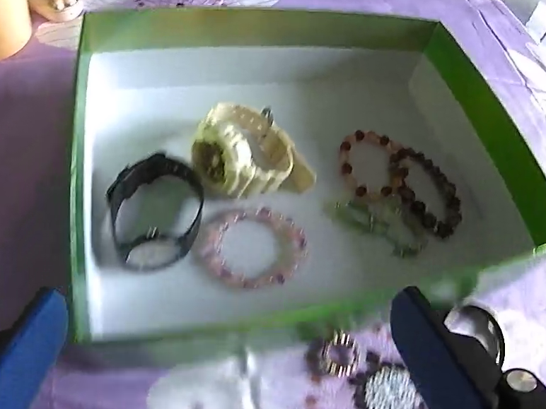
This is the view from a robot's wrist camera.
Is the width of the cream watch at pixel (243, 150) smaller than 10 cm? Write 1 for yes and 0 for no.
1

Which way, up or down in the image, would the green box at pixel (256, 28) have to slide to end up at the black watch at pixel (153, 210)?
down

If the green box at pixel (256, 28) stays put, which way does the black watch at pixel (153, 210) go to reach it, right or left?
right

